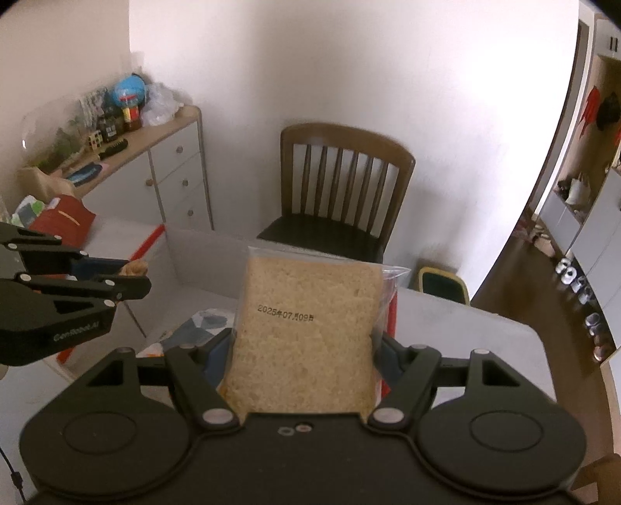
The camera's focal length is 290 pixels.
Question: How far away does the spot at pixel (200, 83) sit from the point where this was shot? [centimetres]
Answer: Approx. 85.6 cm.

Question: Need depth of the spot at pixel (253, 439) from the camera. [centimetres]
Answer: Approx. 5.0 cm.

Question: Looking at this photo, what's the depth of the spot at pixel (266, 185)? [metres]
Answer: Approx. 1.103 m.

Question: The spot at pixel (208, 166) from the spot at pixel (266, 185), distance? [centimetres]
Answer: Approx. 26.5 cm.

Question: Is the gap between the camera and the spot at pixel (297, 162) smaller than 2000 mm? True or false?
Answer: True.

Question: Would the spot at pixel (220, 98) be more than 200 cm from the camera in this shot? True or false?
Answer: False.

